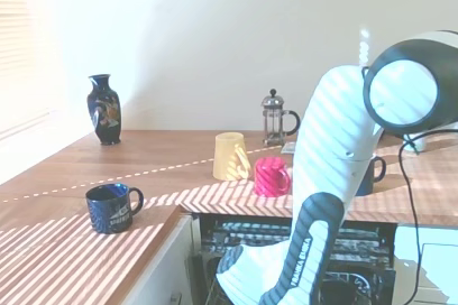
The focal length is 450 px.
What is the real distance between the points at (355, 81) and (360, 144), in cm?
8.5
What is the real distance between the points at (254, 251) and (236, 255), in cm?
3.2
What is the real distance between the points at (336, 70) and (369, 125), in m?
0.088
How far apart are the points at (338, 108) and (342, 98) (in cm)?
1.4
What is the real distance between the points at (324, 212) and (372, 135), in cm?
12.3
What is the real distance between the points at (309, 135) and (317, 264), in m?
0.187
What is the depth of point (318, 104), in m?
0.614
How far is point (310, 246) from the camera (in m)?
0.639
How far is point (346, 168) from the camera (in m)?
0.620
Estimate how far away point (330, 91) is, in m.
0.597
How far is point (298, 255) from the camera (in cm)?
64.8
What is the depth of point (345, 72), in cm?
59.4
